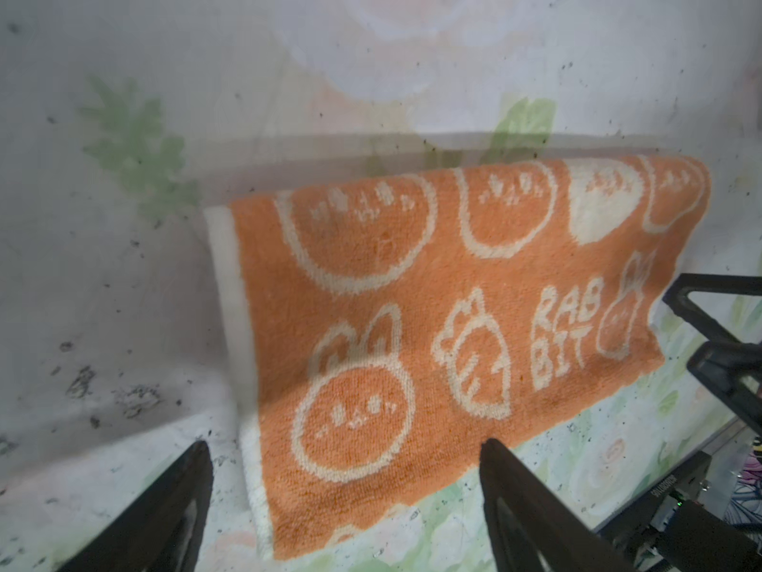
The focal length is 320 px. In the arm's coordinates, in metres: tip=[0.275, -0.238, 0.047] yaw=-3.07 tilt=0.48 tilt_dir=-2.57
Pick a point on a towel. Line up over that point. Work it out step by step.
Towel: pixel (422, 319)
Spot straight below the gripper: (327, 432)
Offset right in the image ≈ 0.038 m
Offset up in the image ≈ 0.030 m
Image right, in the arm's axes = (cos(yaw), sin(yaw)) = (cos(-3.07), sin(-3.07)) = (-0.997, -0.072)
Image up, in the arm's axes = (-sin(yaw), cos(yaw)) = (0.072, -0.997)
Move = offset right * image right + offset up * image up = 0.038 * (-0.997, -0.072) + 0.030 * (0.072, -0.997) = (-0.036, -0.033) m
Target = tip + move = (0.275, -0.238) + (-0.036, -0.033) = (0.239, -0.271) m
Length of the move = sqrt((-0.036)^2 + (-0.033)^2) = 0.049 m
Lined up before moving (within 0.02 m)? 0.049 >= 0.02, so no
